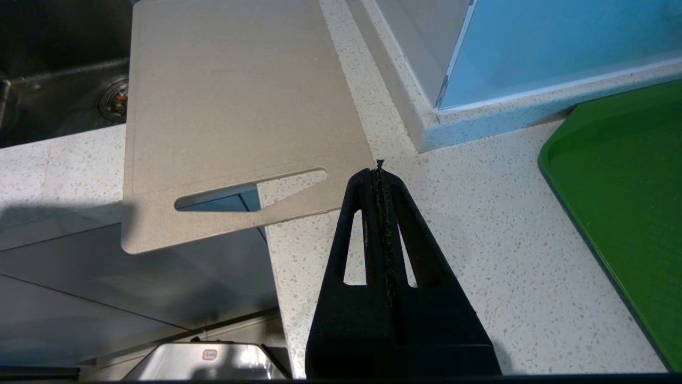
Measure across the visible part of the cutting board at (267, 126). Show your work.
True span: about 26.4 cm
Opposite edges: (127, 126), (361, 126)
Span in the image = 361 - 127 = 234 px
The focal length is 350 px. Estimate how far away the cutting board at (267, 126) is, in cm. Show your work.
Distance from the camera = focal length * true span / span in the image = 350 * 26.4 / 234 = 39.5 cm
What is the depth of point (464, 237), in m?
0.323
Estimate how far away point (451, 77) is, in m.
0.300
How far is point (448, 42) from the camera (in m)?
0.279
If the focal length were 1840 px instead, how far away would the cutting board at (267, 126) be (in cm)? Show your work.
Distance from the camera = focal length * true span / span in the image = 1840 * 26.4 / 234 = 207.6 cm
